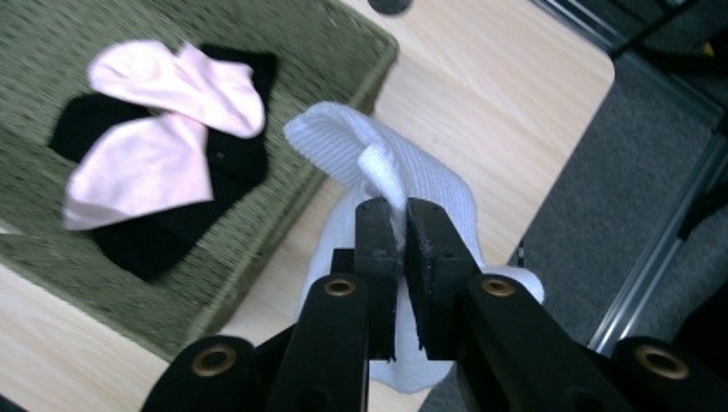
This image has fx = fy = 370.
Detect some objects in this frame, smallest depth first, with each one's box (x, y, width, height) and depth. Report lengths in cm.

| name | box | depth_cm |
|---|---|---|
| green woven basket | [0, 0, 397, 359] | 31.8 |
| pink sock | [64, 113, 149, 117] | 32.1 |
| black sock | [50, 45, 226, 233] | 32.9 |
| pink sock | [88, 39, 176, 98] | 33.8 |

